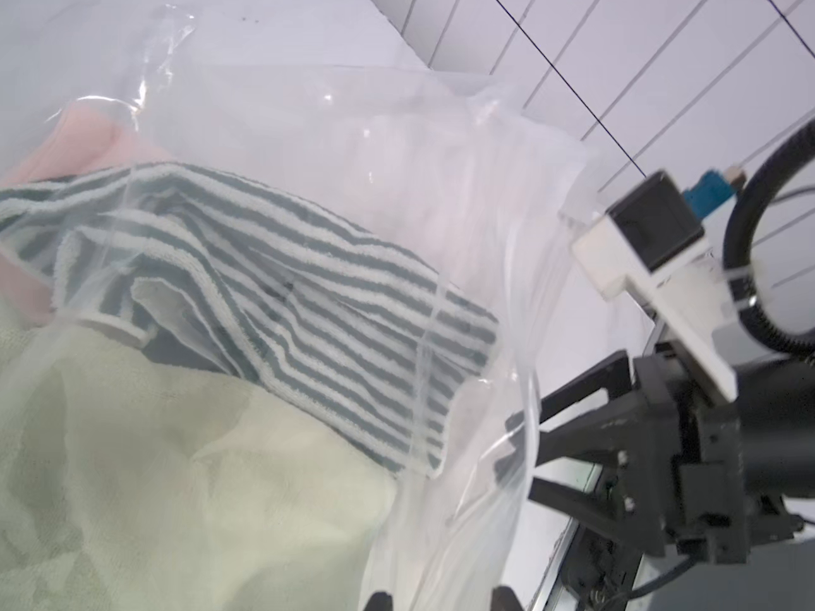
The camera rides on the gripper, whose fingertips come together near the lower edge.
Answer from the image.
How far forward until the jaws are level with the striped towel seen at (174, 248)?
21.3 cm

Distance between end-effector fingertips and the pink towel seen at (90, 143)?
39.3 cm

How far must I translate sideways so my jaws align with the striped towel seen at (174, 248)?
15.8 cm left

